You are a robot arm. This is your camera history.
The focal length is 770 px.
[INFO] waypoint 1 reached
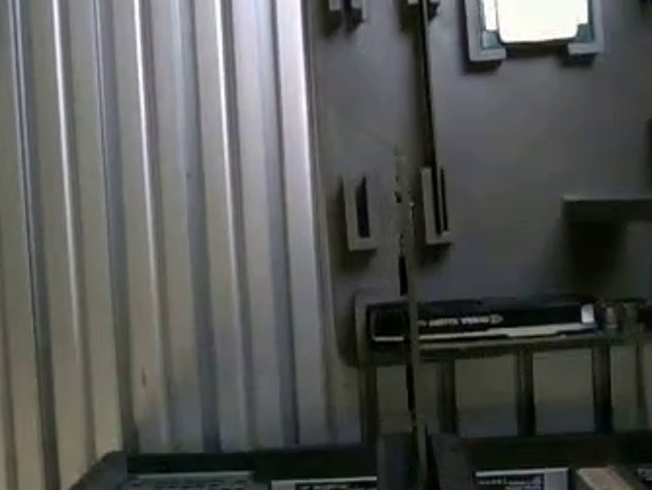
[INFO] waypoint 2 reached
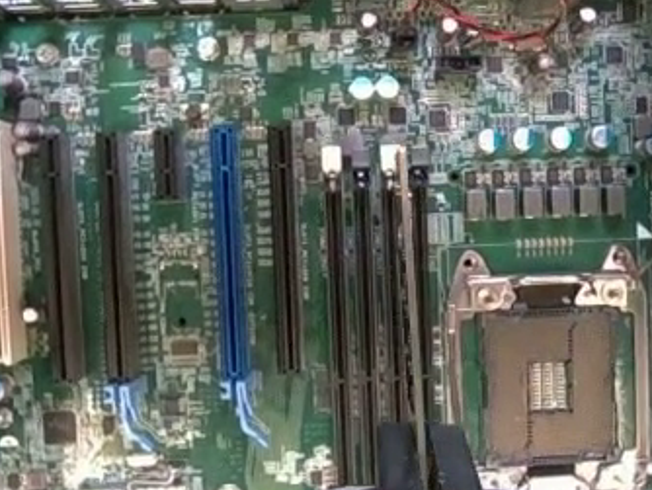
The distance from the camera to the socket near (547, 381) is 28.5 cm.
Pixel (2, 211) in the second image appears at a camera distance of 27.3 cm.
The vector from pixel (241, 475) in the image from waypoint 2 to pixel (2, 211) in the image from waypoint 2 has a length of 12.8 cm.
